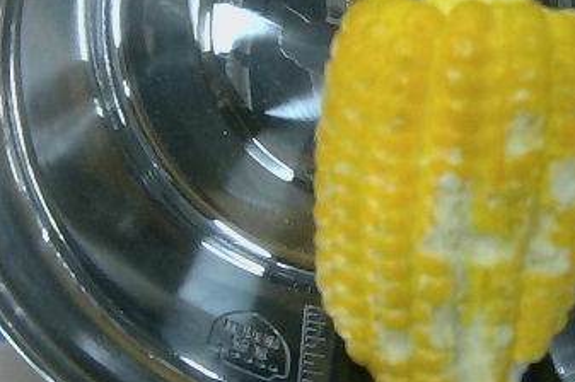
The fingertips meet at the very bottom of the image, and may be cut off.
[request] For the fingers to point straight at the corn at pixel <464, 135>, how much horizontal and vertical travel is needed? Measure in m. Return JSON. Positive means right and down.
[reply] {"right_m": 0.00, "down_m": -0.05}
